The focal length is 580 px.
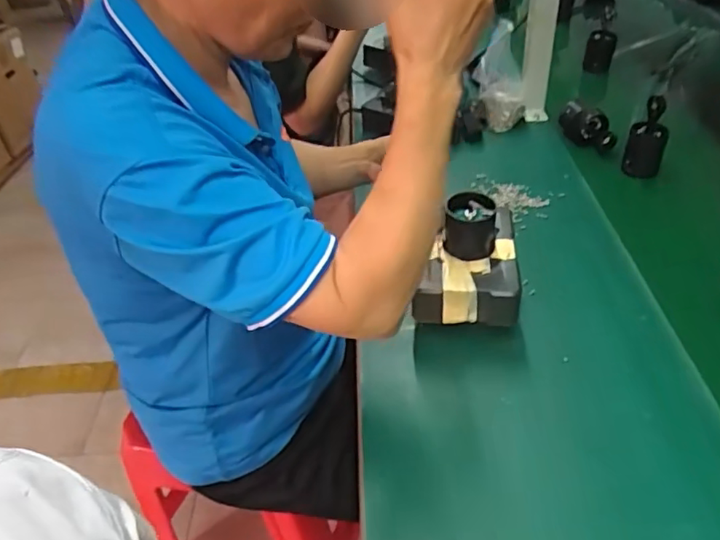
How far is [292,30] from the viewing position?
21.54 inches

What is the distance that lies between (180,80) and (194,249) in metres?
0.162

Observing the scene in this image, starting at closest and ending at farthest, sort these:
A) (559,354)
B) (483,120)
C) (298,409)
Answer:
(559,354) → (298,409) → (483,120)

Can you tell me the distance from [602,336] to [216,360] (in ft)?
1.417

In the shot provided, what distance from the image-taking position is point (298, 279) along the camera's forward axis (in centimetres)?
50.2

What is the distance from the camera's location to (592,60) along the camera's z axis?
1.191 meters

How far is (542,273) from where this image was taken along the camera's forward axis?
718mm

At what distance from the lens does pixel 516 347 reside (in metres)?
0.620

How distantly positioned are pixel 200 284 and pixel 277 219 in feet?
0.289

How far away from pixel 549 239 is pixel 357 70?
0.698m

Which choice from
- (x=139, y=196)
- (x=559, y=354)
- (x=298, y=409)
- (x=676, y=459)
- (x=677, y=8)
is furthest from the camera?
(x=677, y=8)

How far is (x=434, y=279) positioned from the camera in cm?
61.8

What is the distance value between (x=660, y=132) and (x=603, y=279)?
32.4cm

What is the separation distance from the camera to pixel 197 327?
638 millimetres

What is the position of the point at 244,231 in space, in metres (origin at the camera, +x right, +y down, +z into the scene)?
(-0.094, -0.031, 0.479)

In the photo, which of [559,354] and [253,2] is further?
[559,354]

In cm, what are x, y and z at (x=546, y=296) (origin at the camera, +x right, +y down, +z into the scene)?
(22.4, 3.2, 68.4)

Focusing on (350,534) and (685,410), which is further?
(350,534)

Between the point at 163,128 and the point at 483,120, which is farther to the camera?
the point at 483,120

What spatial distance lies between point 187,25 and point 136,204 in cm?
19.1

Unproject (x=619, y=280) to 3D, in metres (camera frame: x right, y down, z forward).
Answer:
(0.316, 0.013, 0.691)

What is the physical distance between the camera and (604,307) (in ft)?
2.160

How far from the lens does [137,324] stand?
25.80 inches
